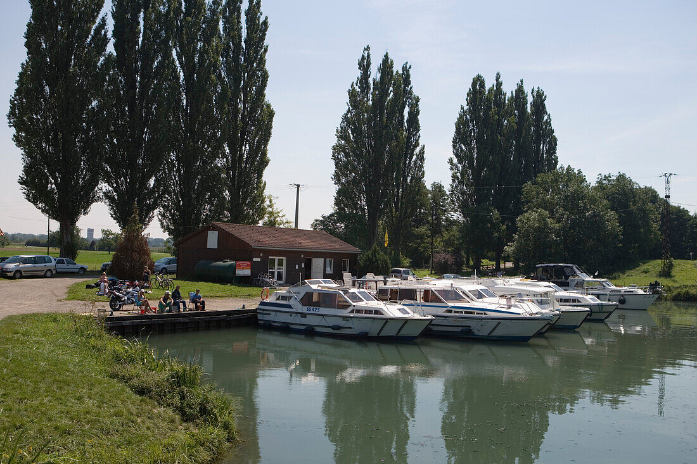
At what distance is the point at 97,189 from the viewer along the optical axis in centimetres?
4097

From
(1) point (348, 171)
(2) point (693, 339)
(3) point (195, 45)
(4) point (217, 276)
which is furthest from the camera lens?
(1) point (348, 171)

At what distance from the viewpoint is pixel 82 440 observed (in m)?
7.97

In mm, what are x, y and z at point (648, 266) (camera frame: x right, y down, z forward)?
(30057, 3491, 55188)

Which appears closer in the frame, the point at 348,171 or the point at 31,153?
the point at 31,153

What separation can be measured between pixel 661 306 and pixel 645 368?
87.7 ft

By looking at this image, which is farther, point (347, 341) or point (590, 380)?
point (347, 341)

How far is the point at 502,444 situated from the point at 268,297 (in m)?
18.6

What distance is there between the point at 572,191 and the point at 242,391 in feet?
154

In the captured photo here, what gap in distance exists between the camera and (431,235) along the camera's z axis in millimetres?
64312

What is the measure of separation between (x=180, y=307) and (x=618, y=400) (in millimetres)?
17544

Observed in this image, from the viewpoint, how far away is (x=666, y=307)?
41.2 metres

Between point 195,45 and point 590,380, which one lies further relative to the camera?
point 195,45

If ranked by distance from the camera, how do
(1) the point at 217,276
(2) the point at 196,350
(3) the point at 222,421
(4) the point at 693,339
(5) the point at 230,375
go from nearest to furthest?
(3) the point at 222,421 < (5) the point at 230,375 < (2) the point at 196,350 < (4) the point at 693,339 < (1) the point at 217,276

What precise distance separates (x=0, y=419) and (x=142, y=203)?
3664 centimetres

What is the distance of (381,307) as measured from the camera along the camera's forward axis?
23.0 metres

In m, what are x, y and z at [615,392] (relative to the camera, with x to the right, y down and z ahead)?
(7.61, 4.58, 15.69)

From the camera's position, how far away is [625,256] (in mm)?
59000

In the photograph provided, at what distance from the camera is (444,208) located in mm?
71125

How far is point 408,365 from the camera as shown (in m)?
18.8

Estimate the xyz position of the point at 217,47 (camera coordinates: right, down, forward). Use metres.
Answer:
(-11.01, -15.49, 46.12)

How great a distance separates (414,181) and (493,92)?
46.4ft

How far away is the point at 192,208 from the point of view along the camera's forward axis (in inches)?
1750
